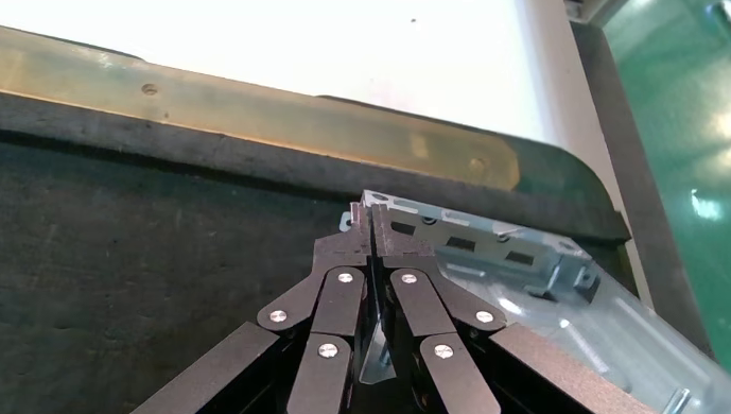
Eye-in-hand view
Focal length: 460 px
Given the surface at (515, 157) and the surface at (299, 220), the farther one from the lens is the surface at (515, 157).
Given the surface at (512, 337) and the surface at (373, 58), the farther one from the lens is the surface at (373, 58).
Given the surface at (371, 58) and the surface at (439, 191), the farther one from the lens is the surface at (371, 58).
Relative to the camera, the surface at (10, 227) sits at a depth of 18.8 cm.
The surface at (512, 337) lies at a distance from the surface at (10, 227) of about 20.5 cm.
